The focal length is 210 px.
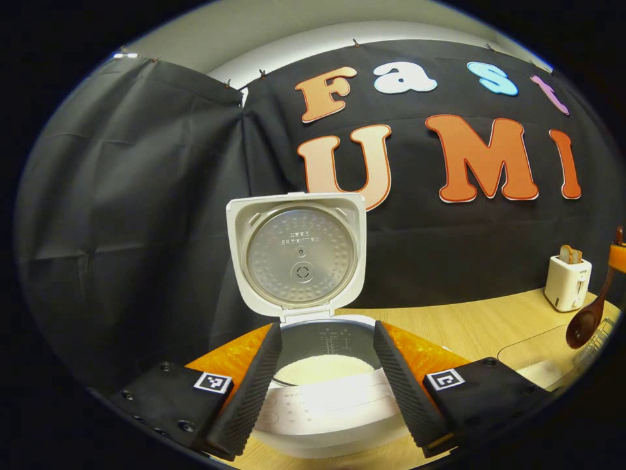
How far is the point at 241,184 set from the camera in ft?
2.96

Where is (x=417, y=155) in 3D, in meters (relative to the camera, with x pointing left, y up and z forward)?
(-0.322, 0.286, 0.550)

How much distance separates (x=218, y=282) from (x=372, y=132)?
32.19 inches

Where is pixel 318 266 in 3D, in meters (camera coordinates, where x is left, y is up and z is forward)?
(-0.010, -0.065, 0.374)

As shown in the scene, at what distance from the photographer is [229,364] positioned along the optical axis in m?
0.08

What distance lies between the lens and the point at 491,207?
1.521ft

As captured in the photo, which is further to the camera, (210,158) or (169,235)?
(210,158)

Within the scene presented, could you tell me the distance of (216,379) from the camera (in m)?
0.06

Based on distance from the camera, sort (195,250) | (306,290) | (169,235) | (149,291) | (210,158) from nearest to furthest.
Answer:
(306,290) → (149,291) → (169,235) → (195,250) → (210,158)

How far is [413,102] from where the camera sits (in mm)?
534

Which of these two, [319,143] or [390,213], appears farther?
[319,143]

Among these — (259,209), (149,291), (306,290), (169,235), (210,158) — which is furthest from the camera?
(210,158)

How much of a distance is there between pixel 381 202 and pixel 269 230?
16.29 inches

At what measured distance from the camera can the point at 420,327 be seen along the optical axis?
51.2 cm

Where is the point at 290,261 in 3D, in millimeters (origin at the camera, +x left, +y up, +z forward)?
(40, -53, 364)

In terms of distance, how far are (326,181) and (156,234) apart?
1.989 feet

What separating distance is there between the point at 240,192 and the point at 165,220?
0.40m

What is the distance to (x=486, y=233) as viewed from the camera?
48.4 cm

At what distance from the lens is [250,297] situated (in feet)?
1.17

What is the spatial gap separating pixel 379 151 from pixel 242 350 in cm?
68.8

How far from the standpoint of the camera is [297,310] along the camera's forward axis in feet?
1.24

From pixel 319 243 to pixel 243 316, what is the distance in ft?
1.89
